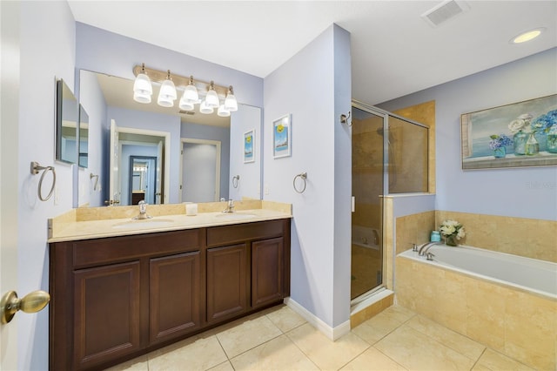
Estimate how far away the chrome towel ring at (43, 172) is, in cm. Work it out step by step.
Opposite edges: (42, 165), (42, 201)
Actual size ≈ 17.0 cm
Apparent size = 201 - 165 = 36 px
Focal length ≈ 220 px
Distance = focal length × actual size / apparent size = 220 × 17.0 / 36 = 103.9 cm
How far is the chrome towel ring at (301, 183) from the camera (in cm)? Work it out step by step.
Opposite edges: (301, 173), (299, 193)
Actual size ≈ 19.0 cm
Apparent size = √((301 - 299)² + (193 - 173)²) = 20 px
Distance = focal length × actual size / apparent size = 220 × 19.0 / 20 = 209.0 cm
